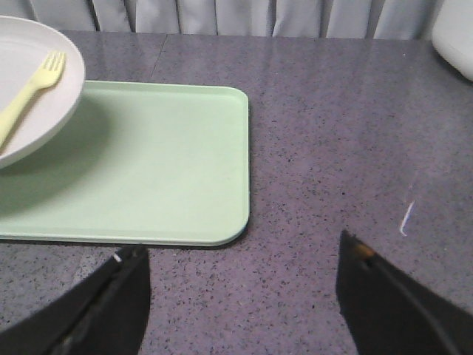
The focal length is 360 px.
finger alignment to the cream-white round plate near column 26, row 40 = 24.3 centimetres left, then 6.1 centimetres up.
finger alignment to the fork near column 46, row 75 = 20.9 centimetres left, then 2.5 centimetres up.
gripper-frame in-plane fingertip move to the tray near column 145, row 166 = 9.8 centimetres left, then 6.0 centimetres down.
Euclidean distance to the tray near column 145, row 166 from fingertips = 28.3 centimetres.
